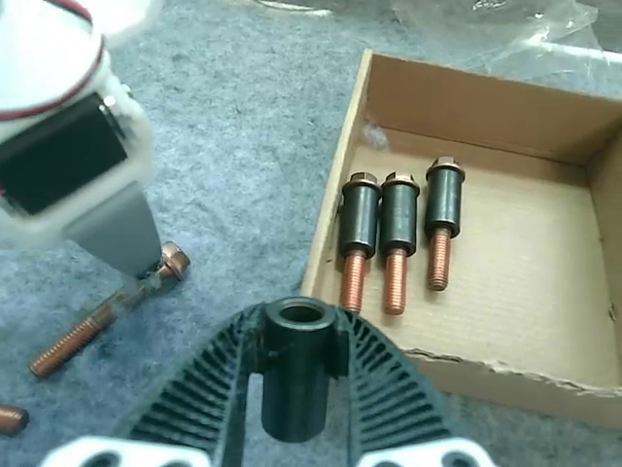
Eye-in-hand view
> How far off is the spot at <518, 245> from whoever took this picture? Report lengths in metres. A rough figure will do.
Around 0.23 metres.
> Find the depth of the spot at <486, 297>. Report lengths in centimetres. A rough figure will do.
Around 21 centimetres.
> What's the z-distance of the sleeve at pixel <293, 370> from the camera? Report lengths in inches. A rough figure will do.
Close to 4 inches.
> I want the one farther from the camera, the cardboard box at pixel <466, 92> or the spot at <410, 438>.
The cardboard box at pixel <466, 92> is the farther one.
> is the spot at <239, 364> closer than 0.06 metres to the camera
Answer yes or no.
no
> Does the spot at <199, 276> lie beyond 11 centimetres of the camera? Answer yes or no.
yes
